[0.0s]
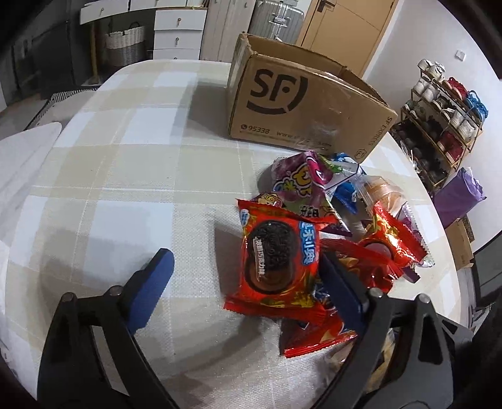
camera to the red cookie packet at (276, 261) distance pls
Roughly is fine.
12cm.
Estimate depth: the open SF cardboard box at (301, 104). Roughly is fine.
21cm.
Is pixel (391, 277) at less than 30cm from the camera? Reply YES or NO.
YES.
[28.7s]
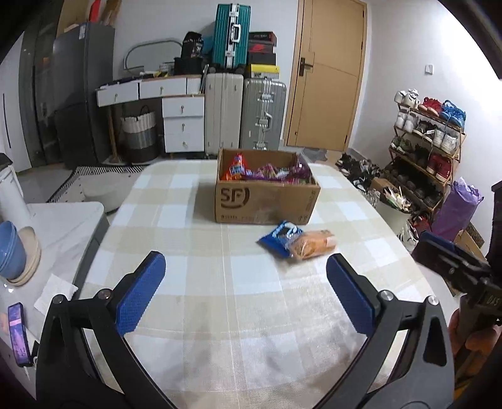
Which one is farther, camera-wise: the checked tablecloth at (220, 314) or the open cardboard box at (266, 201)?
The open cardboard box.
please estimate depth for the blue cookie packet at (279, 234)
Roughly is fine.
44cm.
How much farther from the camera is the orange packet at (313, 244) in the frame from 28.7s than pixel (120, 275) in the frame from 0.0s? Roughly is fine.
25cm.
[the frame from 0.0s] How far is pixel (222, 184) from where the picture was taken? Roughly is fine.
20cm.
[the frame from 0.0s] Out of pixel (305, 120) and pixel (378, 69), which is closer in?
Pixel (305, 120).
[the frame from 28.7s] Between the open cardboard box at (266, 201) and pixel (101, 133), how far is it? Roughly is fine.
232cm.
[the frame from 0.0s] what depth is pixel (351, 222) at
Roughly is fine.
21cm.
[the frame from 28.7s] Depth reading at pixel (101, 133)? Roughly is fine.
173cm.
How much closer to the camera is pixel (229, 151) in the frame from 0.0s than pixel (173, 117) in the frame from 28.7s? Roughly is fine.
147cm.
